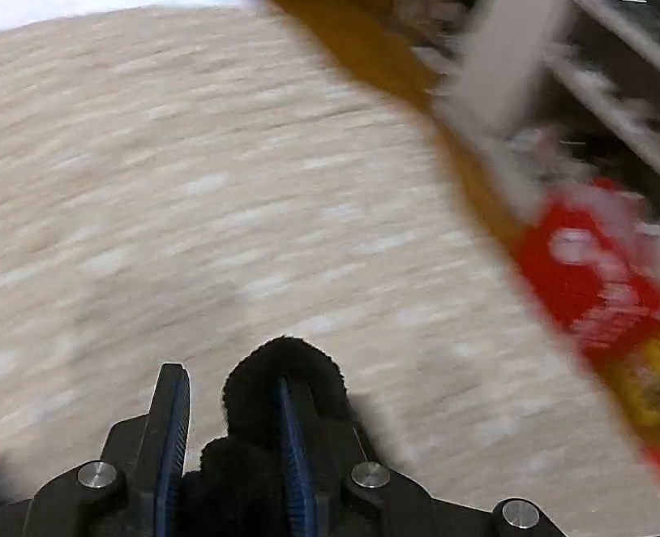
**How much distance separates the camera from pixel x=321, y=313?**
Maybe 307 millimetres.

**Say the depth of pixel x=529, y=14.**
About 1330 millimetres from the camera.

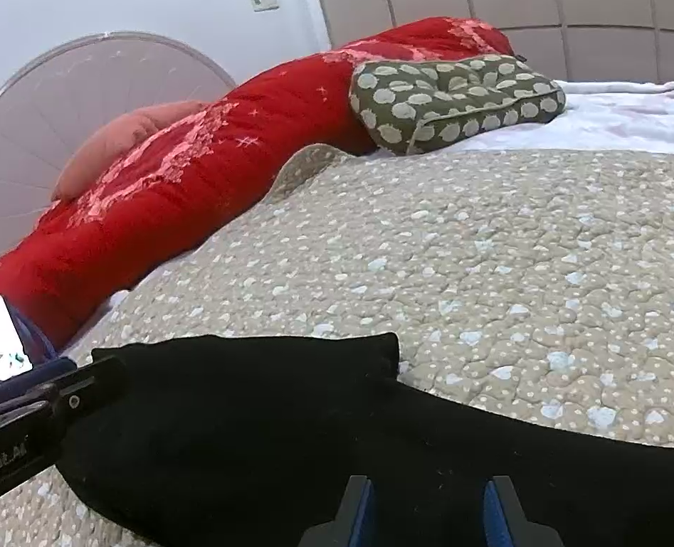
**How much distance separates the camera from pixel x=77, y=232?**
Maybe 551 millimetres.

**Say the depth of pixel x=121, y=496.**
About 217 millimetres from the camera.

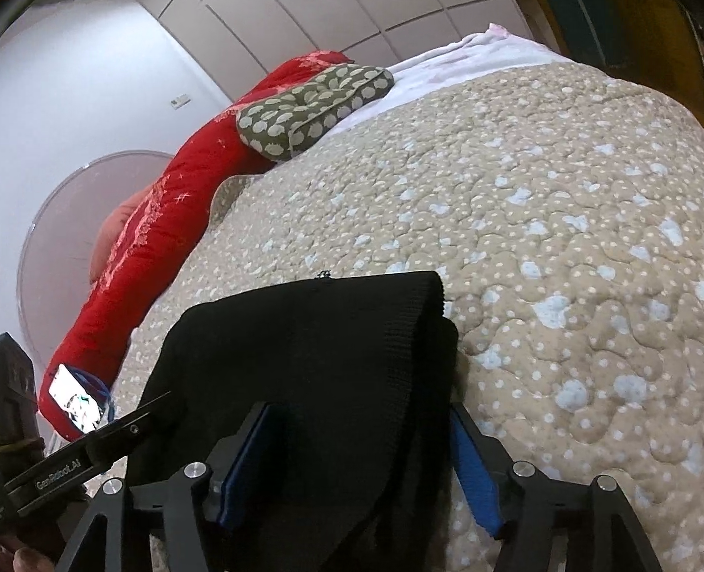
**How much distance separates the camera from pixel x=321, y=206?**
Maybe 333 millimetres.

**Say the depth of pixel x=557, y=242.**
About 132 millimetres from the camera.

